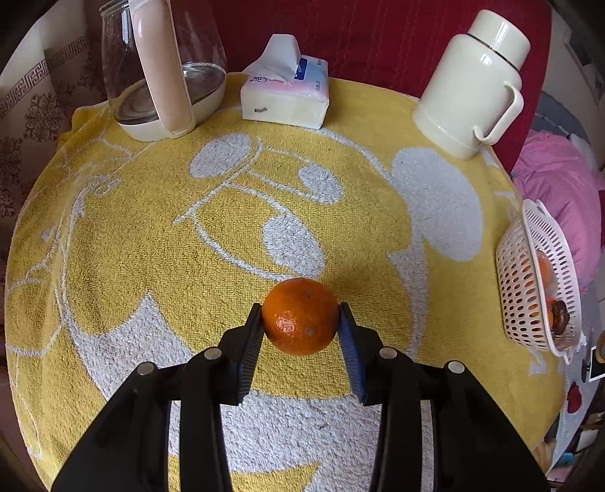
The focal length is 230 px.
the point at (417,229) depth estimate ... 195 millimetres
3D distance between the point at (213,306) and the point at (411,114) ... 381 millimetres
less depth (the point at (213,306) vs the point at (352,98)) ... The point at (213,306)
